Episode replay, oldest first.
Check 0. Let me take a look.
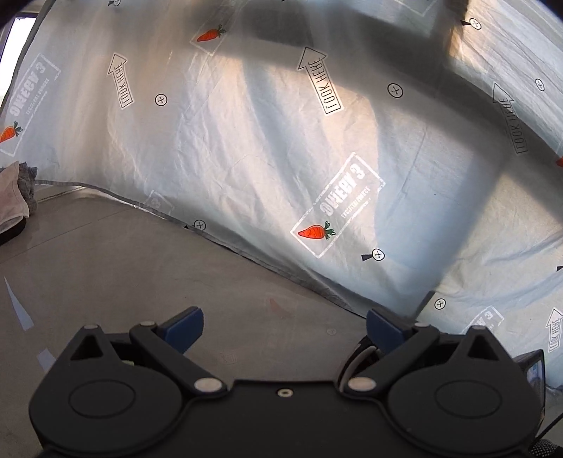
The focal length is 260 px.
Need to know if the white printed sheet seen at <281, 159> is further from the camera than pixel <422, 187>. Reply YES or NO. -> YES.
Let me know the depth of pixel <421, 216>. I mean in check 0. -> Approx. 451 mm.
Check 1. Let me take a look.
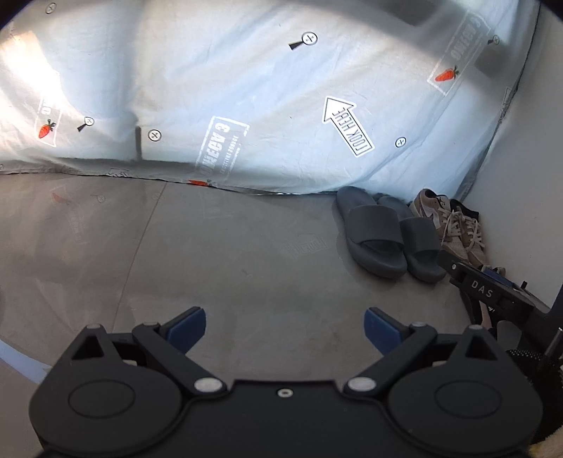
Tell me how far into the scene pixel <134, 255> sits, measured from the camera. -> Approx. 370 mm.
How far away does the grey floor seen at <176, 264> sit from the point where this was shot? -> Approx. 383 mm.
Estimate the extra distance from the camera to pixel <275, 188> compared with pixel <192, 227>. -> Approx. 116 mm.
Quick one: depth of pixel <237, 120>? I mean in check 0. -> Approx. 500 mm.
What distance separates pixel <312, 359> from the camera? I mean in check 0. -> Approx. 377 mm.
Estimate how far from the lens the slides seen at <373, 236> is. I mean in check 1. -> Approx. 466 mm.
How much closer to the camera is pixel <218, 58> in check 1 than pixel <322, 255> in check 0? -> 160 mm.
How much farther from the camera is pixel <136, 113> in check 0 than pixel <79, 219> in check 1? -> 105 mm.
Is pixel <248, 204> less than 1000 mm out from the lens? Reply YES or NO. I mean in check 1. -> YES.
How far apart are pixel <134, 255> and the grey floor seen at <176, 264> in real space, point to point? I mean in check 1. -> Approx. 74 mm.
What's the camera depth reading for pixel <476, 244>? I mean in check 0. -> Approx. 433 mm.
